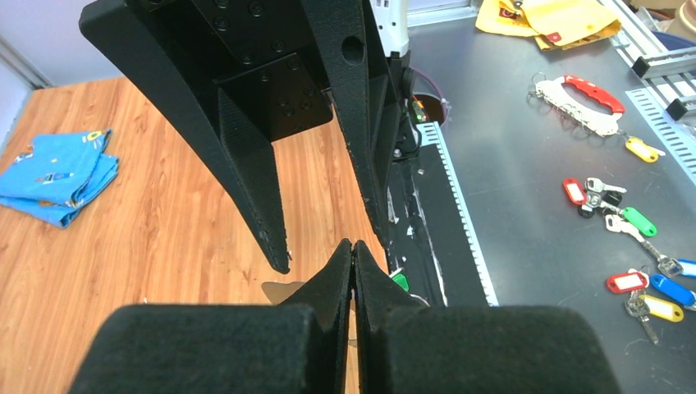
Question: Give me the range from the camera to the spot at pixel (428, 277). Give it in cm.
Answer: 48.7 cm

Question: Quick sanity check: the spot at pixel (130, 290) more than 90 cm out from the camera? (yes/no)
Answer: no

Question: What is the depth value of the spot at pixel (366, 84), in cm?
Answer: 13.1 cm

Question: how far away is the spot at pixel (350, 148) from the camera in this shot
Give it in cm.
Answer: 13.9 cm

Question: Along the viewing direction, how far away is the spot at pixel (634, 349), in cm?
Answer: 41.8 cm

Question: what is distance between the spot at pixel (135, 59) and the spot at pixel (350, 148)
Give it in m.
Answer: 0.083 m

